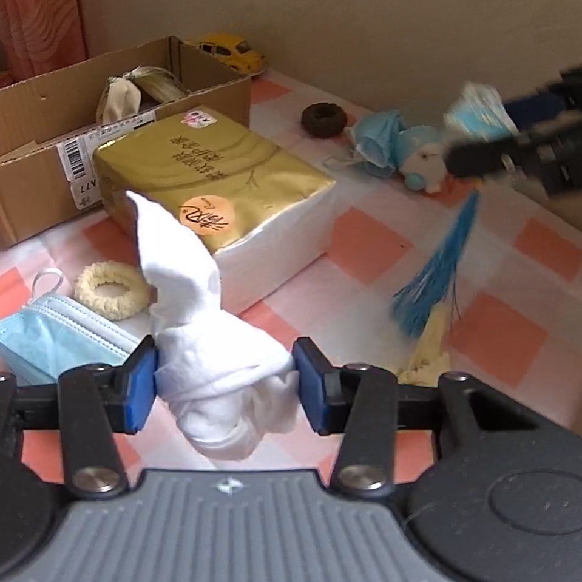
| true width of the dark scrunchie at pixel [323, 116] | 44 millimeters. |
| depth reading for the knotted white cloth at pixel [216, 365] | 125 millimeters. |
